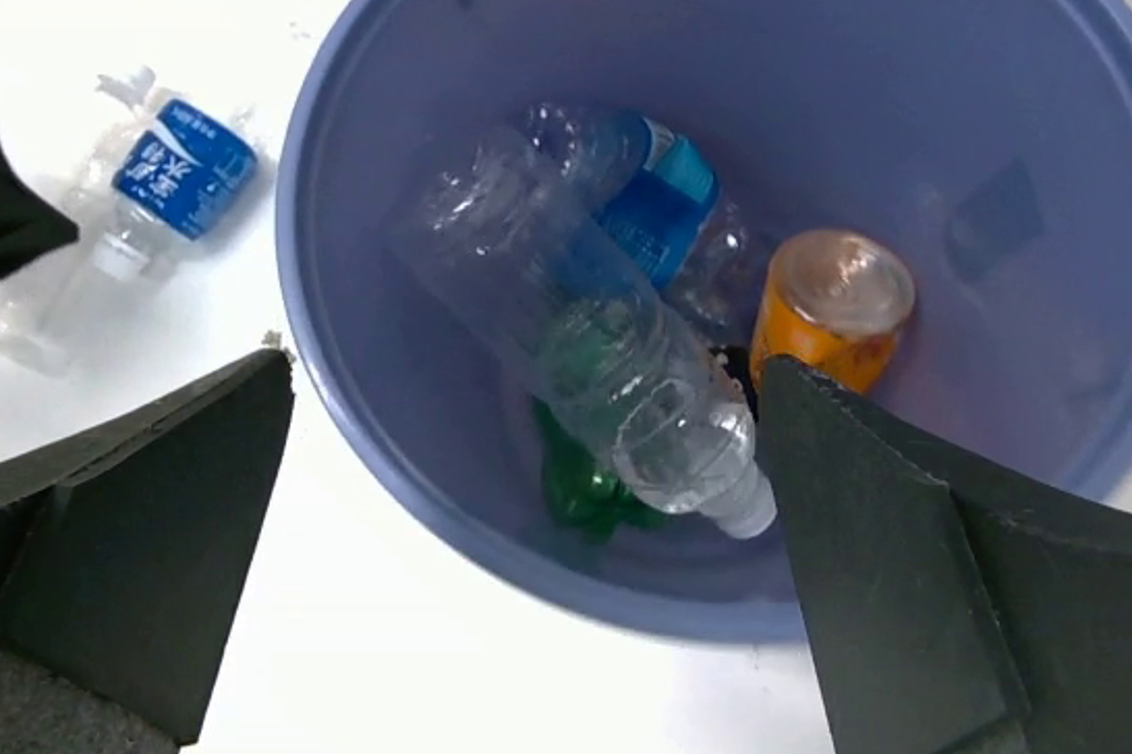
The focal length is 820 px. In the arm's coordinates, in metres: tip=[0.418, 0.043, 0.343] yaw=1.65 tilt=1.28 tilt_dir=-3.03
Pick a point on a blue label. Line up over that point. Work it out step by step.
Blue label: pixel (187, 168)
Spot straight below the gripper: (598, 533)
Error right in the image ~ -0.245 m
Error up in the image ~ 0.207 m
Image right, in the arm's axes = (cos(yaw), sin(yaw)) = (cos(1.65), sin(1.65)) = (-0.079, 0.997)
Image up, in the arm's axes = (-sin(yaw), cos(yaw)) = (-0.997, -0.079)
Move = error right * image right + error up * image up = -0.245 * (-0.079, 0.997) + 0.207 * (-0.997, -0.079) = (-0.187, -0.261) m
Goal = tip + move = (0.418, 0.043) + (-0.187, -0.261) = (0.231, -0.218) m
Distance to move = sqrt((-0.187)**2 + (-0.261)**2) = 0.321 m
Already lined up (within 0.02 m)? 0.321 >= 0.02, so no
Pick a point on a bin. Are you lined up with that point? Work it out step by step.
Bin: pixel (892, 59)
Spot straight below the gripper: (598, 533)
Error right in the image ~ 0.121 m
Error up in the image ~ 0.149 m
Image right, in the arm's axes = (cos(yaw), sin(yaw)) = (cos(1.65), sin(1.65)) = (-0.079, 0.997)
Image up, in the arm's axes = (-sin(yaw), cos(yaw)) = (-0.997, -0.079)
Move = error right * image right + error up * image up = 0.121 * (-0.079, 0.997) + 0.149 * (-0.997, -0.079) = (-0.158, 0.109) m
Goal = tip + move = (0.418, 0.043) + (-0.158, 0.109) = (0.260, 0.152) m
Distance to move = sqrt((-0.158)**2 + 0.109**2) = 0.192 m
Lined up (within 0.02 m)? 0.192 >= 0.02, so no
